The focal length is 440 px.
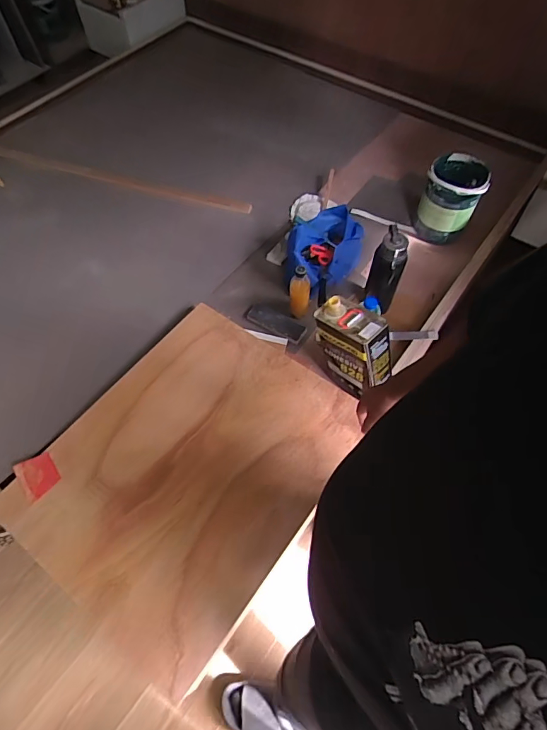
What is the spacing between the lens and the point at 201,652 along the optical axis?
851 millimetres

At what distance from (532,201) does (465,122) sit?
401mm

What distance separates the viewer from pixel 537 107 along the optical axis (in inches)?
56.71

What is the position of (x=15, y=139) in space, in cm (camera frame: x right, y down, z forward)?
(-98.8, -86.3, 168.9)

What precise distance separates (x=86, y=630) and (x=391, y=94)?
201.1 cm

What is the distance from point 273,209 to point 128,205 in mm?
540

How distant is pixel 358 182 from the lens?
4.834 feet

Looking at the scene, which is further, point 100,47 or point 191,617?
point 100,47

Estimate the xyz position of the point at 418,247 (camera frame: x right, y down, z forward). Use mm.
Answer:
(450, -366, 1371)

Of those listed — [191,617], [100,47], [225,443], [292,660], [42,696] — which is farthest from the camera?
[100,47]

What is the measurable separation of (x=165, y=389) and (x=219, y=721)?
33.36 inches

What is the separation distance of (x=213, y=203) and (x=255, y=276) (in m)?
0.336

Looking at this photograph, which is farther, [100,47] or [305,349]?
[100,47]

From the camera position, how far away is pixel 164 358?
112.8 cm

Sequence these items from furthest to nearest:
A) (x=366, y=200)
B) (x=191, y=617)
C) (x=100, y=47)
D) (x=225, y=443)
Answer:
(x=100, y=47)
(x=366, y=200)
(x=225, y=443)
(x=191, y=617)

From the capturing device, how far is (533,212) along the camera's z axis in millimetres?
1337

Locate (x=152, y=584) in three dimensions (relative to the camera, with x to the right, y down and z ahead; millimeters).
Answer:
(-246, 446, 895)

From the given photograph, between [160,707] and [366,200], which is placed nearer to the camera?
[160,707]

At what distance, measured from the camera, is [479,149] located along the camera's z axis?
1.516 metres

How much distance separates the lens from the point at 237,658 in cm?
117.1

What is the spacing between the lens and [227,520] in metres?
0.935

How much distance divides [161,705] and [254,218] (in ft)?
4.755

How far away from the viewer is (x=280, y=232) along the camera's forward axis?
4.709 ft
